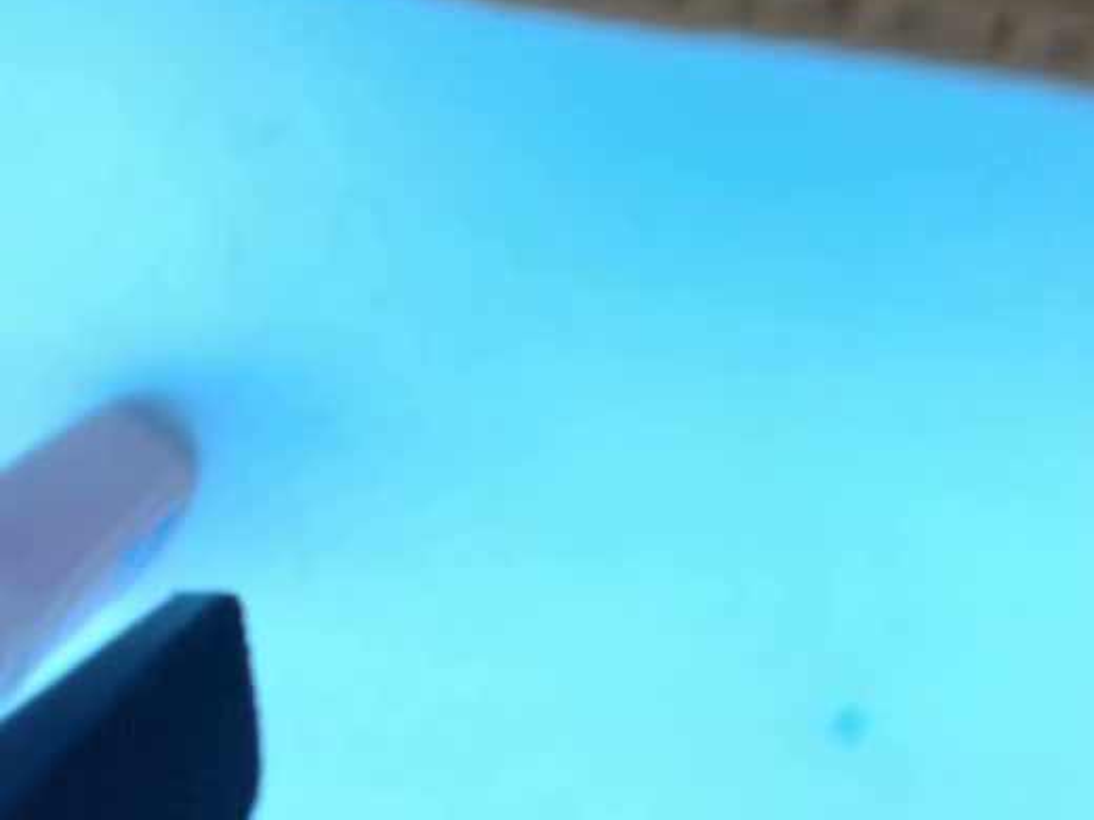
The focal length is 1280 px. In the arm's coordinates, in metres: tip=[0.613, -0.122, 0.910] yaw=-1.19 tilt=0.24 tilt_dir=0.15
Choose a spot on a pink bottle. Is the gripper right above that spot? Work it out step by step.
Pink bottle: pixel (95, 503)
Going straight down, the gripper lands at: (621, 323)
Offset right in the image ≈ -0.105 m
Offset up in the image ≈ -0.031 m
Image right, in the arm's axes = (cos(yaw), sin(yaw)) = (cos(-1.19), sin(-1.19)) = (0.372, -0.928)
Image up, in the arm's axes = (-sin(yaw), cos(yaw)) = (0.928, 0.372)
Move = offset right × image right + offset up × image up = -0.105 × (0.372, -0.928) + (-0.031) × (0.928, 0.372) = (-0.068, 0.086) m
Target = tip + move = (0.613, -0.122) + (-0.068, 0.086) = (0.545, -0.036) m
Distance to move = √((-0.068)² + 0.086²) = 0.110 m
Lined up (within 0.02 m)? 0.110 ≥ 0.02, so no
